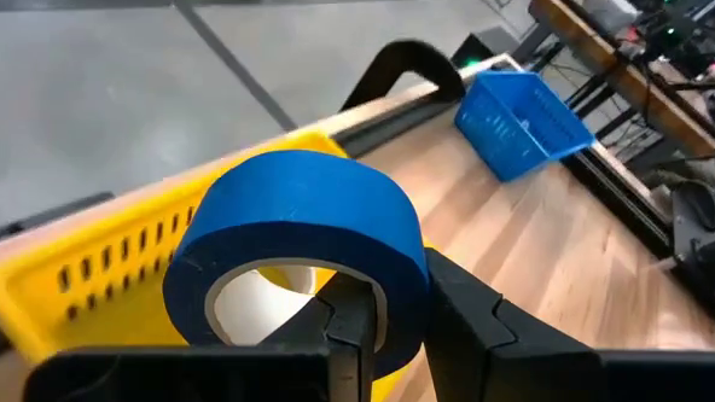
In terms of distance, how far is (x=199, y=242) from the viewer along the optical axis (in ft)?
0.258

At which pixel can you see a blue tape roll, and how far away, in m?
(296, 231), 0.076 m

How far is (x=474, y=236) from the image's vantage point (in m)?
0.324

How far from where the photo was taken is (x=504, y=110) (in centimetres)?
37.1

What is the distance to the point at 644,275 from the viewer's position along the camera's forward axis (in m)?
0.444

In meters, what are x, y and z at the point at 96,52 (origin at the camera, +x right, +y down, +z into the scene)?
(-0.898, -0.510, 1.339)

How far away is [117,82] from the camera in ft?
4.317

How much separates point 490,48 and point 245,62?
3.712ft

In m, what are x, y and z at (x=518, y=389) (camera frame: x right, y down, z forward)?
(0.020, 0.024, 0.049)

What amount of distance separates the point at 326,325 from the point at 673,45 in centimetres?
168.1

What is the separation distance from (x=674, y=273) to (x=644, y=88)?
98.7 cm

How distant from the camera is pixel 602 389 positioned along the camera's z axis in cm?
3.5

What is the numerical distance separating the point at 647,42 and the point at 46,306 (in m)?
1.701

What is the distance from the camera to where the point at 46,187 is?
1016 mm

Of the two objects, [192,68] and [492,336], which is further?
[192,68]

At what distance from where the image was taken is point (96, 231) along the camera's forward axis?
0.419ft

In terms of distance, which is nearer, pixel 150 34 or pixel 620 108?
pixel 150 34

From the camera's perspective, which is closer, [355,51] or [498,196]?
[498,196]
